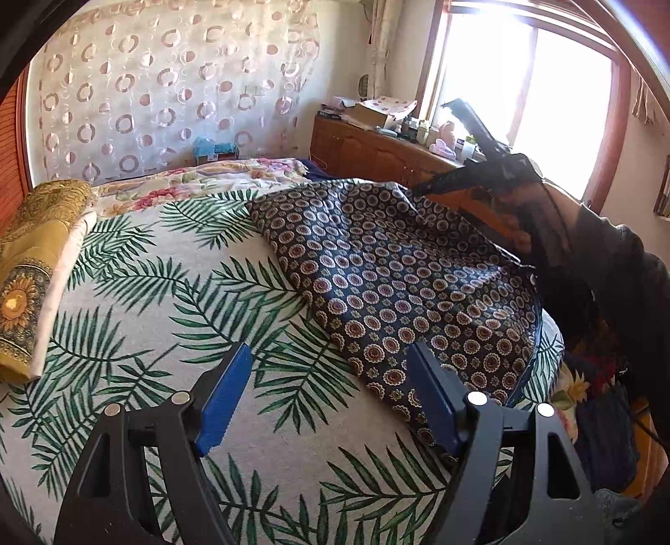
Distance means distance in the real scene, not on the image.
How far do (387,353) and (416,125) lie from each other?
1.870 m

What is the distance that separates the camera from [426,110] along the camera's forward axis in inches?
60.14

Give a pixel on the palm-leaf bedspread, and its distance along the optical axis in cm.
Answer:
(137, 310), 17.3 cm

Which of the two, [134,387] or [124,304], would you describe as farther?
[124,304]

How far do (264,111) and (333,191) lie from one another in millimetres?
1802

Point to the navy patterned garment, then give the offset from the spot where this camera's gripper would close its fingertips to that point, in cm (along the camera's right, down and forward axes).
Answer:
[389, 272], offset (6.1, -4.4, 12.2)

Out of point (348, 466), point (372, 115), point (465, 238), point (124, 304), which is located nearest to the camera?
point (348, 466)

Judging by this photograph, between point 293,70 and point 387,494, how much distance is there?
2.240m

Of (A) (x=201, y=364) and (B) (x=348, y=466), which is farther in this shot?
(A) (x=201, y=364)

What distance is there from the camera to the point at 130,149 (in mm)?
1226

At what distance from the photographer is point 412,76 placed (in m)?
1.425

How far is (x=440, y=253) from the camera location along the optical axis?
29.7 cm

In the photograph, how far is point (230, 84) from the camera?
135.4 centimetres

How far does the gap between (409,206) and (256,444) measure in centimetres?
33.4

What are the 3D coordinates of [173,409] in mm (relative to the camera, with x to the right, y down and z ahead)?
(-49, 40, 64)

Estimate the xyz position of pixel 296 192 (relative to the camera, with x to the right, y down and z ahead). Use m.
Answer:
(-0.041, -0.113, 0.314)

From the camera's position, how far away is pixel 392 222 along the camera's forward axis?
333 mm

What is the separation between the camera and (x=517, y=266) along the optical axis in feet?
0.917

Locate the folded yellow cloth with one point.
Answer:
(29, 268)

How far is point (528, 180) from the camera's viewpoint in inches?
7.07
